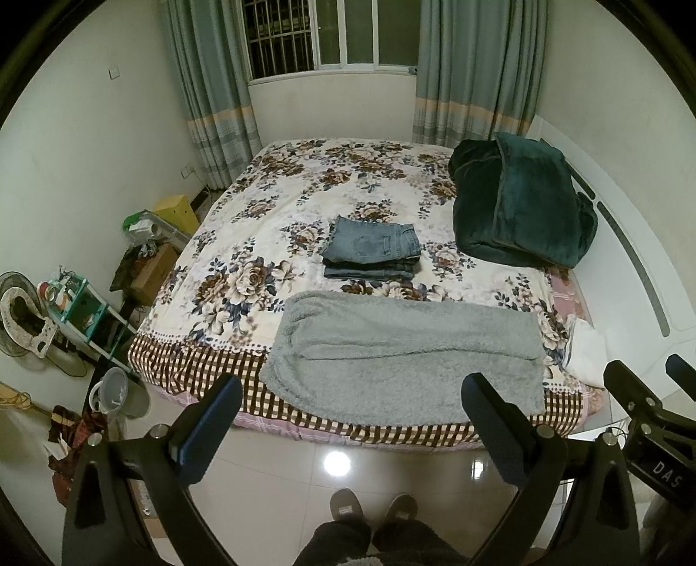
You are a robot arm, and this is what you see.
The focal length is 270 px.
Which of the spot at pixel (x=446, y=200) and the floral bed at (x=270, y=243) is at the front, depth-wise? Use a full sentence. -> From the camera's viewpoint, the closer of the spot at pixel (x=446, y=200) and the floral bed at (x=270, y=243) is the floral bed at (x=270, y=243).
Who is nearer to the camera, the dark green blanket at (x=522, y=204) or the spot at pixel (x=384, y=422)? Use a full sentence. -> Looking at the dark green blanket at (x=522, y=204) and the spot at pixel (x=384, y=422), the camera sits closer to the spot at pixel (x=384, y=422).
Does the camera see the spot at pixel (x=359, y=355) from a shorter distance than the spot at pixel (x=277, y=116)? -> yes
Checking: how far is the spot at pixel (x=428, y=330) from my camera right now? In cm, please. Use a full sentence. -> In camera coordinates, the spot at pixel (x=428, y=330) has a depth of 80.2 centimeters.
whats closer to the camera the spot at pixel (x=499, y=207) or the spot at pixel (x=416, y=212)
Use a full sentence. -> The nearer to the camera, of the spot at pixel (x=499, y=207) and the spot at pixel (x=416, y=212), is the spot at pixel (x=499, y=207).
